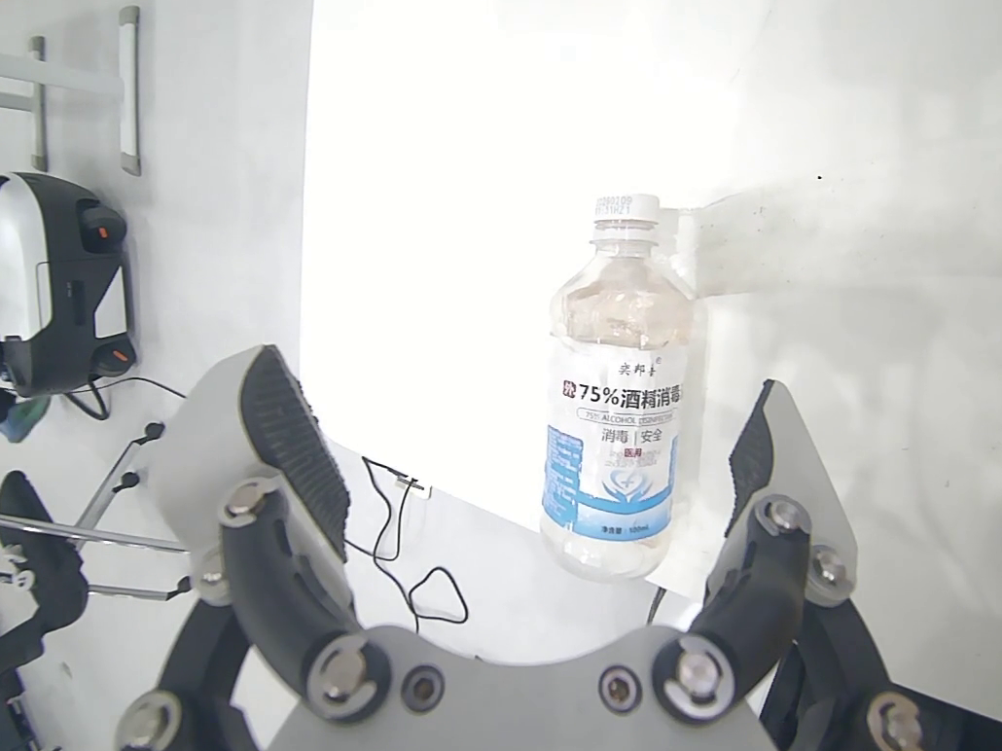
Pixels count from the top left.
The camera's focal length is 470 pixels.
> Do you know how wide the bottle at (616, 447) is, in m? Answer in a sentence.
In reality, the bottle at (616, 447) is 0.061 metres wide.
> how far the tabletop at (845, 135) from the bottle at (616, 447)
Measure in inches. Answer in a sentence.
The tabletop at (845, 135) and the bottle at (616, 447) are 6.6 inches apart.
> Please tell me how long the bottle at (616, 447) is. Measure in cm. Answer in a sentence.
From one end to the other, the bottle at (616, 447) is roughly 17.5 centimetres.
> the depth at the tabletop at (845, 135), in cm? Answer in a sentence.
The tabletop at (845, 135) sits 19.5 centimetres from the camera.
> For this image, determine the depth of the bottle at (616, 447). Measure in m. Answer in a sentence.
The range from the camera to the bottle at (616, 447) is 0.205 metres.
